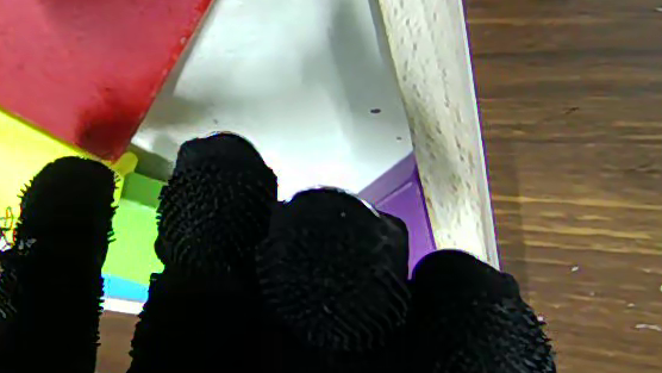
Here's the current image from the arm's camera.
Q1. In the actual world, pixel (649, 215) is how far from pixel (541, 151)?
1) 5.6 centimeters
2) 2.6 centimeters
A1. 2

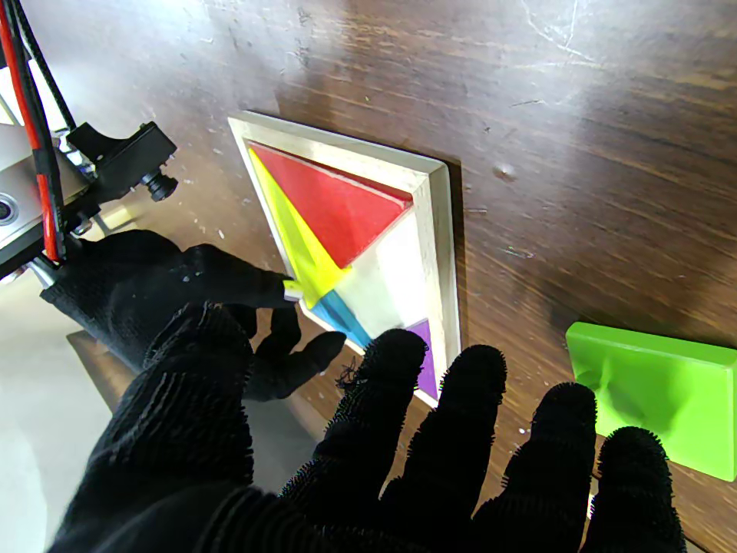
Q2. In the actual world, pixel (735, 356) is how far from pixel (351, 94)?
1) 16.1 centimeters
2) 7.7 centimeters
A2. 1

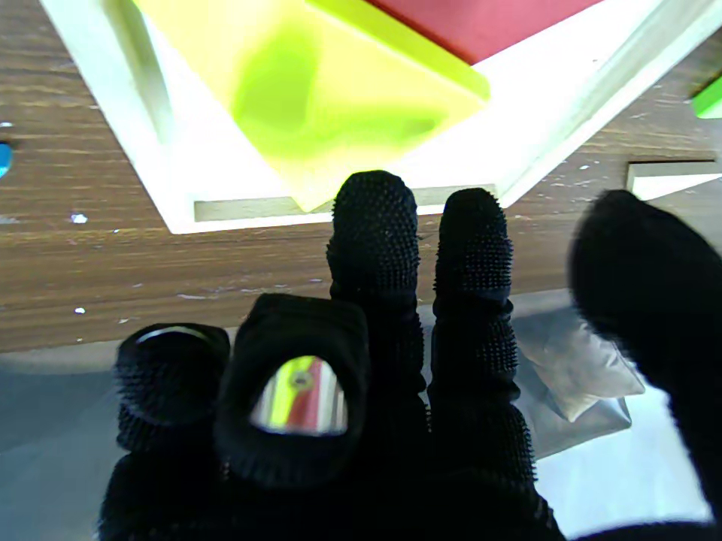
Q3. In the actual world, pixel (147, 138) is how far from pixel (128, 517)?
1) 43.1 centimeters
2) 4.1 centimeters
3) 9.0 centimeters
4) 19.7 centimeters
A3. 3

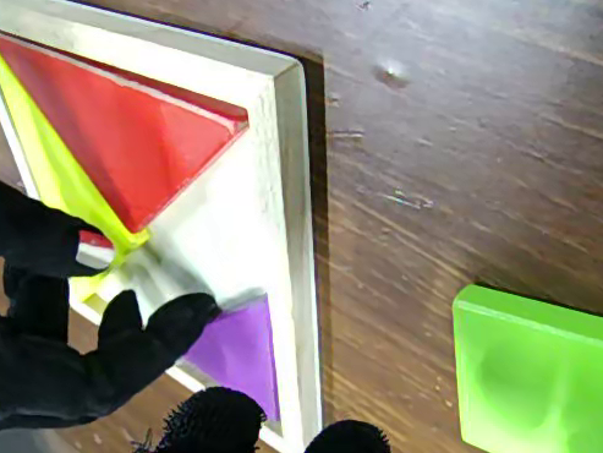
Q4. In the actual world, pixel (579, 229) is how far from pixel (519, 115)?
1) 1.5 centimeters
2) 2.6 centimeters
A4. 2

